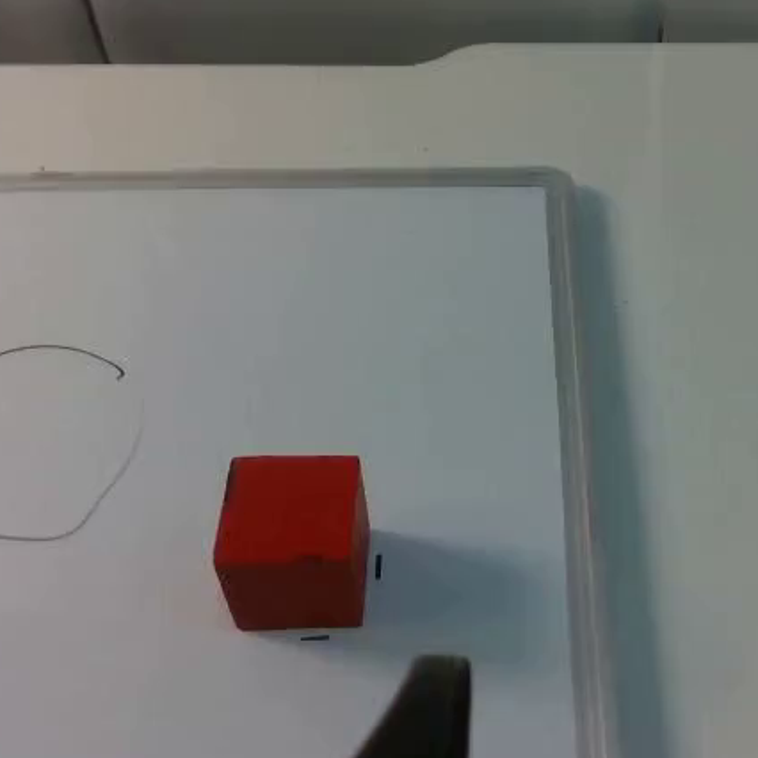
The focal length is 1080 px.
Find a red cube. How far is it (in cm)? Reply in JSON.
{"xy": [290, 550], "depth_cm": 38.8}
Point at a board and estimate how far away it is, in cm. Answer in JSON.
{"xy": [381, 319], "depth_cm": 54.9}
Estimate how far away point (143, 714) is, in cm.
40.7
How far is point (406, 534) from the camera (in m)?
0.46
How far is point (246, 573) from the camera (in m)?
0.39
